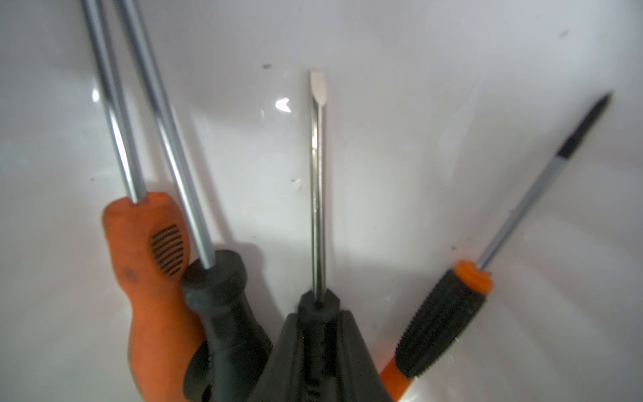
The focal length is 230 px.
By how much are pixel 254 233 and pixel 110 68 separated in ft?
0.19

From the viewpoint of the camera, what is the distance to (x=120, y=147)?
0.07 m

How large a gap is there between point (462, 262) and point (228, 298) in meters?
0.08

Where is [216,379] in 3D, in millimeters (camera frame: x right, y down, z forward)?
(-36, 61, 81)

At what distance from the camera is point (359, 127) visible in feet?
0.21

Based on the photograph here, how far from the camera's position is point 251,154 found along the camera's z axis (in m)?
0.07

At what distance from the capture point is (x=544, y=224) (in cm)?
6.8

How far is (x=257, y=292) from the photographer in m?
0.09

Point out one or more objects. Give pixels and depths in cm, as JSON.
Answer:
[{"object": "orange-handled driver", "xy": [149, 278], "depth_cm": 7.0}, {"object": "little knurled driver", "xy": [442, 323], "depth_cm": 8.0}, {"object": "black-handled driver", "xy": [223, 313], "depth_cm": 7.6}, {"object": "flat-blade screwdriver", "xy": [316, 191], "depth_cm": 7.3}]

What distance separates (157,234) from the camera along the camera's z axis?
2.75 inches

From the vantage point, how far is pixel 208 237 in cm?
7.8

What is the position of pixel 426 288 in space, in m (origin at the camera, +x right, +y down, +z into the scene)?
(0.040, 0.031, 0.083)

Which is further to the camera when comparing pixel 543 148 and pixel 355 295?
pixel 355 295

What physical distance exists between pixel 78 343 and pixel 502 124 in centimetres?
14.8

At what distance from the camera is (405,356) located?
0.294 feet

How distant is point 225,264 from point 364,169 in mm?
55
